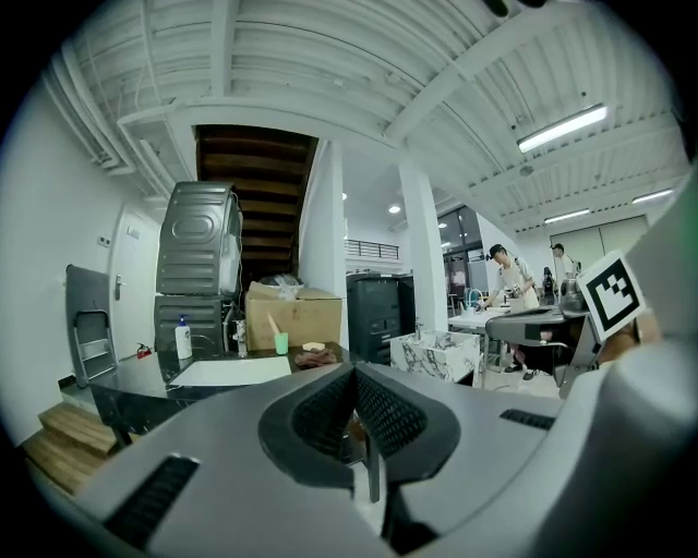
Q1. What is the true 3D distance from the towel at pixel (314,356) to the sink at pixel (434,358)? Report lengths in cm. Answer in JSON.
A1. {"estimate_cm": 64}

Q2. What is the true 3D distance from the point at (288,201) to the point at (466,283)? Report lengths in cm. Answer in JSON.
A2. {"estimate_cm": 687}

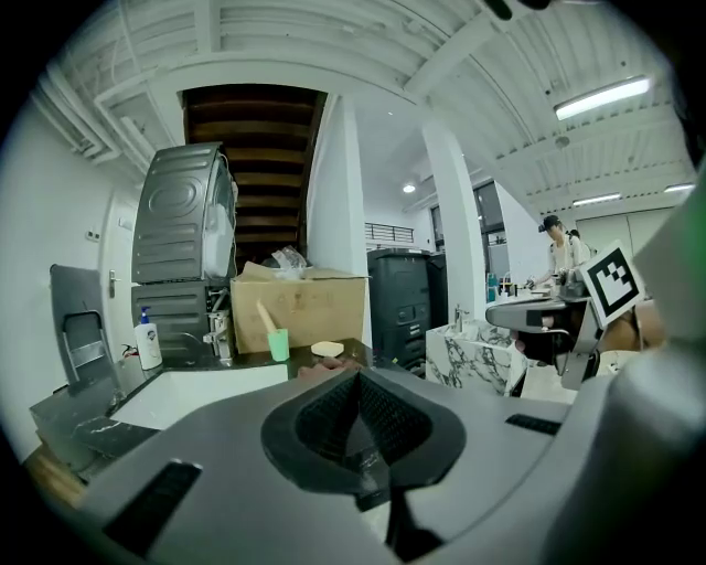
Q3. What is the true 3D distance from the point at (349,322) to the point at (442,297)? Report lengths in cm. Answer in JSON.
A3. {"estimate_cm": 116}

Q4. What is the true 3D distance from the point at (423,274) to the point at (293,196)? Report lengths in cm. Answer in JSON.
A4. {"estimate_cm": 180}

